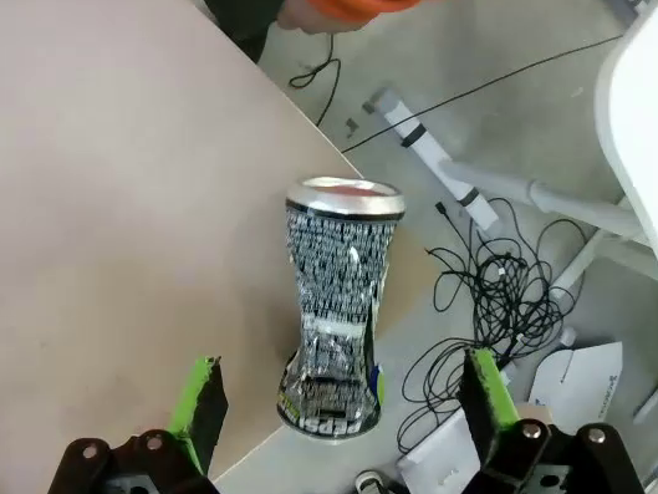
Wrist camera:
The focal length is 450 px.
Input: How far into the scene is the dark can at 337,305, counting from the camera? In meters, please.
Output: 0.179 meters or so.
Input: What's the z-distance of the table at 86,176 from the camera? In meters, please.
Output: The table at 86,176 sits about 0.189 meters away.
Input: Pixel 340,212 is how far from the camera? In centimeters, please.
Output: 16.1 centimeters from the camera.
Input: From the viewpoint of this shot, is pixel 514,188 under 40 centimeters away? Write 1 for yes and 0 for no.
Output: 0
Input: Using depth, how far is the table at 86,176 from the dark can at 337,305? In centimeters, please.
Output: approx 13.1 centimeters
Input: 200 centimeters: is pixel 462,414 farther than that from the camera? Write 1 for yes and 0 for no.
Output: 0
